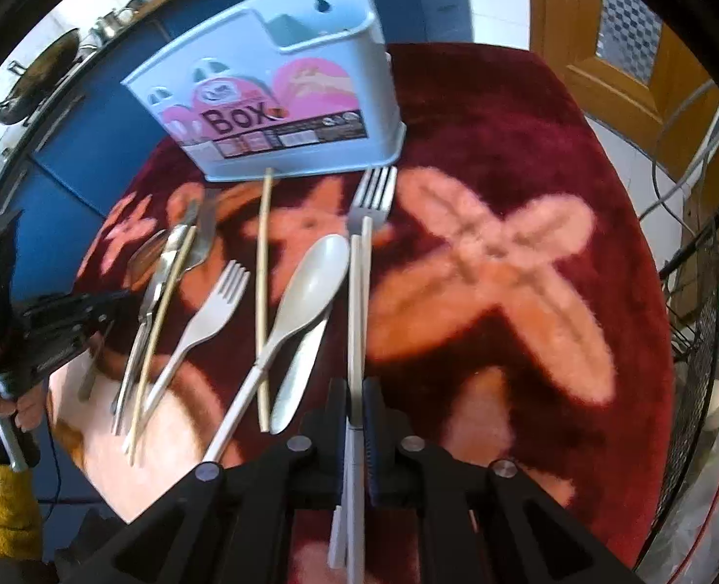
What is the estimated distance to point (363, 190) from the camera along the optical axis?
193 mm

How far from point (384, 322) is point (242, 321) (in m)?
0.084

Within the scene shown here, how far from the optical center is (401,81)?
0.258 metres

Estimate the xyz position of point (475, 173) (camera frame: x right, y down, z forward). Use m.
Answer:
(0.080, -0.083, 0.185)

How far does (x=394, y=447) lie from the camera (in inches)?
2.99

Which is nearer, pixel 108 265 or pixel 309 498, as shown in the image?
pixel 309 498

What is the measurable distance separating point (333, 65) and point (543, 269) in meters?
0.162

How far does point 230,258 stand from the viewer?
7.61 inches

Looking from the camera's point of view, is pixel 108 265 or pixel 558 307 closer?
pixel 558 307

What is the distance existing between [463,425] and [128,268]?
0.301 m

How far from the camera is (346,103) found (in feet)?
0.518

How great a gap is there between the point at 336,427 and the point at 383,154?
0.182 meters

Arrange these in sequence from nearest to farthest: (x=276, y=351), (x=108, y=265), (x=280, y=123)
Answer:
1. (x=276, y=351)
2. (x=280, y=123)
3. (x=108, y=265)

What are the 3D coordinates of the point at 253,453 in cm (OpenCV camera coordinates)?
(-5.6, 8.4, 13.4)

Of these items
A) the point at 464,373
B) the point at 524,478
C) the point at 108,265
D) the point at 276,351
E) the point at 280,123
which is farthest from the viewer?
the point at 108,265

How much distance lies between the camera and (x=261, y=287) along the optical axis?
0.169 metres

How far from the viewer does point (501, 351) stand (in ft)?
0.417

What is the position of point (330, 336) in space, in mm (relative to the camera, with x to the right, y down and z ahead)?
(-15, 23, 152)

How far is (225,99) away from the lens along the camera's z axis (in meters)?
0.155

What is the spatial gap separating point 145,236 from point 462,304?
291 millimetres

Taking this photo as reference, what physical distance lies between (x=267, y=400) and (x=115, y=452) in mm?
158

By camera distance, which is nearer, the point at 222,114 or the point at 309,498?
the point at 309,498

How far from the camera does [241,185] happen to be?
234 millimetres
